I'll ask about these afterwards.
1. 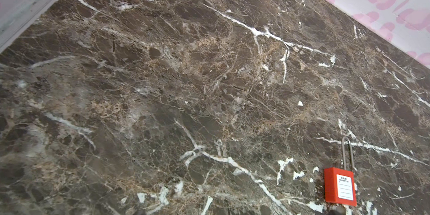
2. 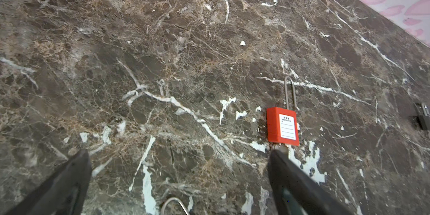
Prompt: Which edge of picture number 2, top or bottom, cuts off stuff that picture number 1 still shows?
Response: top

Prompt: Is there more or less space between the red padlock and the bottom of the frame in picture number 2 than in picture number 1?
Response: more

